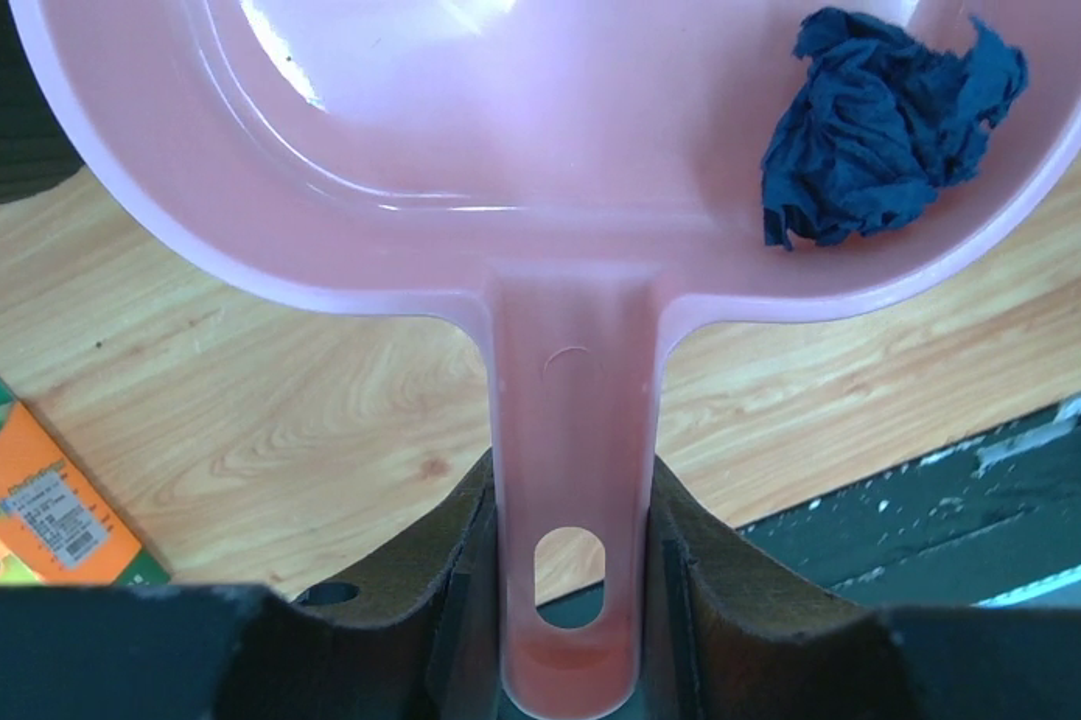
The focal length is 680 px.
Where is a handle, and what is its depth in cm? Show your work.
Location: (574, 372)
Endpoints: (498, 494), (647, 494)
Size in the image = 647 - 498 = 149 px
Real size ~ 2.4 cm
Distance from the camera = focal length * real size / size in the image = 680 * 2.4 / 149 = 11.0 cm
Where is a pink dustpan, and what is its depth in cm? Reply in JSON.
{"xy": [468, 162], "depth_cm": 11.6}
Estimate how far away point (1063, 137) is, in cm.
8.7
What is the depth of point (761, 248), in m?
0.112
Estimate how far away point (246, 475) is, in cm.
40.6
